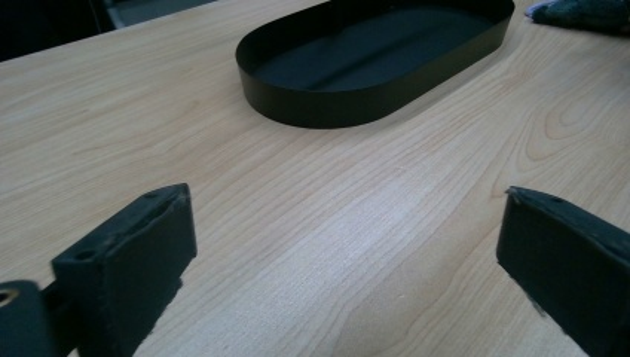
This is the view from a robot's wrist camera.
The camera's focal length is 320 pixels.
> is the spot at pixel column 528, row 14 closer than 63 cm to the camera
Yep.
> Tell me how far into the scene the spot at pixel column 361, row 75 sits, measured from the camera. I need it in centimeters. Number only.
28.4
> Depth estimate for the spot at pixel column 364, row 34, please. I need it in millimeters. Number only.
344
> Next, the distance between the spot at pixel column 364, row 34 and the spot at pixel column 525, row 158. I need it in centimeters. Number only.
21.4
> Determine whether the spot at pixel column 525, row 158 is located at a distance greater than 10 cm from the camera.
Yep.
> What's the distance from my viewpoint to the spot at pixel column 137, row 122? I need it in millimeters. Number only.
255
